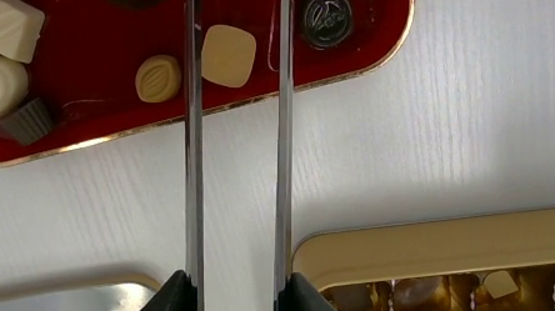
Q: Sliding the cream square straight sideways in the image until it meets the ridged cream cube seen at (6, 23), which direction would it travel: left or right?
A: left
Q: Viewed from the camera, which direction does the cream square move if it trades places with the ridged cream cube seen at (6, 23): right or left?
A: left
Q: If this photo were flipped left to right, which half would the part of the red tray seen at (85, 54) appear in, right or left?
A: right
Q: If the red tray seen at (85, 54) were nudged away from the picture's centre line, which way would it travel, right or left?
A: left
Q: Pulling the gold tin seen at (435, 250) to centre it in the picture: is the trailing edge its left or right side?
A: right
